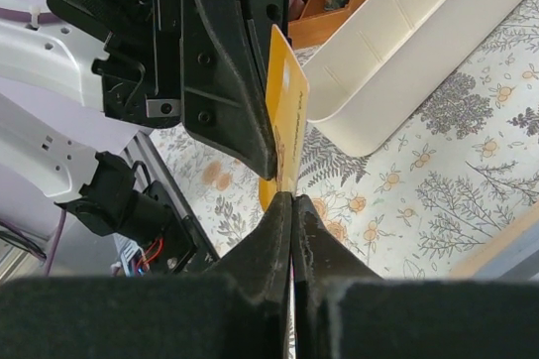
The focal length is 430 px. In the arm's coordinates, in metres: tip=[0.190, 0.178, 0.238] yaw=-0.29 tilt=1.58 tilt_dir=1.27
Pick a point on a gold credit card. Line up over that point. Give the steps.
Gold credit card: pixel (281, 114)
Where the gripper would land: (501, 352)
Error right in the image ≈ 0.006 m (as if seen from straight overhead; perspective puts the point's pixel left of the landing spot)
Error up in the image ≈ 0.025 m
Image right, in the arm's axes = (cos(yaw), sin(yaw)) = (cos(-0.29), sin(-0.29)) = (0.958, -0.286)
Image up, in the arm's axes = (-sin(yaw), cos(yaw)) = (0.286, 0.958)
Move = error right × image right + error up × image up = 0.006 × (0.958, -0.286) + 0.025 × (0.286, 0.958) = (0.013, 0.022) m
Goal = tip + move = (0.190, 0.178) + (0.013, 0.022) = (0.203, 0.200) m
Distance to move = √(0.013² + 0.022²) = 0.026 m
Lined up before moving (within 0.02 m)? 0.026 ≥ 0.02, so no
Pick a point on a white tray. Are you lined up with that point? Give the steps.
White tray: pixel (419, 30)
Where the gripper would land: (501, 352)
Error right in the image ≈ 0.028 m (as if seen from straight overhead; perspective puts the point's pixel left of the landing spot)
Error up in the image ≈ 0.258 m
Image right, in the arm's axes = (cos(yaw), sin(yaw)) = (cos(-0.29), sin(-0.29)) = (0.958, -0.286)
Image up, in the arm's axes = (-sin(yaw), cos(yaw)) = (0.286, 0.958)
Move = error right × image right + error up × image up = 0.028 × (0.958, -0.286) + 0.258 × (0.286, 0.958) = (0.101, 0.239) m
Goal = tip + move = (0.190, 0.178) + (0.101, 0.239) = (0.291, 0.417) m
Distance to move = √(0.101² + 0.239²) = 0.259 m
Lined up (within 0.02 m)? 0.259 ≥ 0.02, so no
